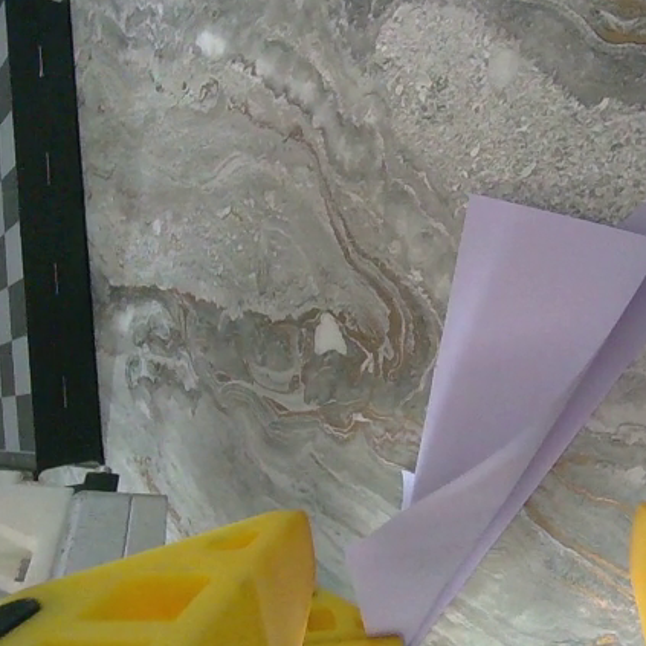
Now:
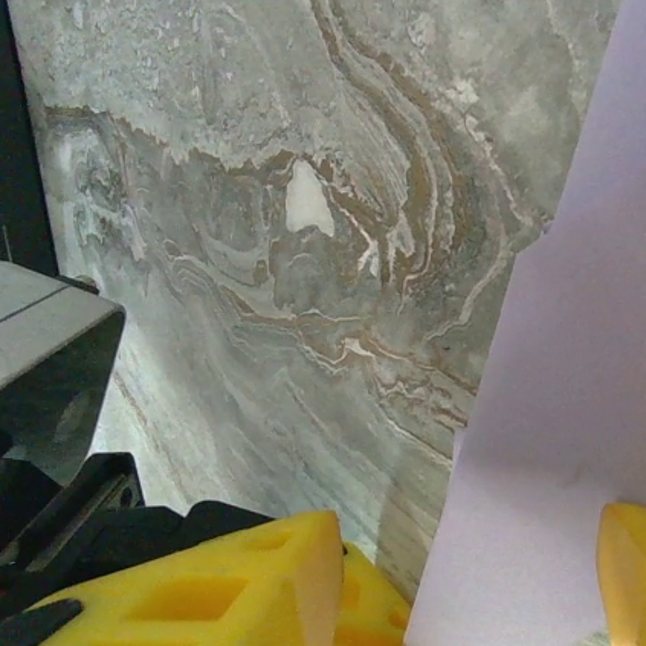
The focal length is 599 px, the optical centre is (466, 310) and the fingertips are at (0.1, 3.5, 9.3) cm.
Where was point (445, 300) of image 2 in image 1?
[410, 380]
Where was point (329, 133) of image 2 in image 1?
[343, 297]
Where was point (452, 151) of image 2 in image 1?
[412, 304]
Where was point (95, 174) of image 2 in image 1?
[154, 332]
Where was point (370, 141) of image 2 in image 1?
[368, 300]
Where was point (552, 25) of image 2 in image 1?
[453, 248]
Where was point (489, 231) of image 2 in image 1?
[431, 341]
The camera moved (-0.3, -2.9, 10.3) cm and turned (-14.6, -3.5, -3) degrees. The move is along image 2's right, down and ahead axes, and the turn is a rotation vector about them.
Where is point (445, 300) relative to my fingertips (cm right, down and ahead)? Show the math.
Match in image 1: (410, 380)
Lens distortion: small
Corrected for the turn = (410, 380) rotated by (14.6, 3.5, 3) degrees = (447, 224)
Disparity in y = 224 - 300 = -76 px
Pixels from centre = 224 - 310 = -86 px
Depth = (focal length · move down - pixels from centre · move ahead) / disparity = (599 · (-2.9) - (-86) · 10.3) / (-76) = (-1737.1 - (-885.8)) / (-76) = -851.3 / (-76) = 11.2 cm
Right of the camera = (x - centre x) · depth / focal length = (445 - 466) · 11.2 / 599 = -0.4 cm
Down from the camera = (y - centre y) · depth / focal length = (300 - 310) · 11.2 / 599 = -0.2 cm
From the fingertips = (right, down, depth) - fingertips = (-0.4, -0.2, 11.2) - (0.1, 3.5, 9.3) = (-0.5, -3.7, 1.9) cm
Between the fingers? no
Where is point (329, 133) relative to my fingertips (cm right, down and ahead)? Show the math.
Match in image 1: (343, 297)
Lens distortion: small
Corrected for the turn = (343, 297) rotated by (14.6, 3.5, 3) degrees = (382, 135)
Disparity in x = 382 - 329 = 53 px
Pixels from centre = 382 - 466 = -84 px
Depth = (focal length · move right - pixels from centre · move ahead) / disparity = (599 · (-0.3) - (-84) · 10.3) / 53 = (-179.7 - (-865.2)) / 53 = 685.5 / 53 = 12.9 cm
Right of the camera = (x - centre x) · depth / focal length = (329 - 466) · 12.9 / 599 = -3.0 cm
Down from the camera = (y - centre y) · depth / focal length = (133 - 310) · 12.9 / 599 = -3.8 cm
From the fingertips = (right, down, depth) - fingertips = (-3.0, -3.8, 12.9) - (0.1, 3.5, 9.3) = (-3.1, -7.3, 3.6) cm
Between the fingers? no
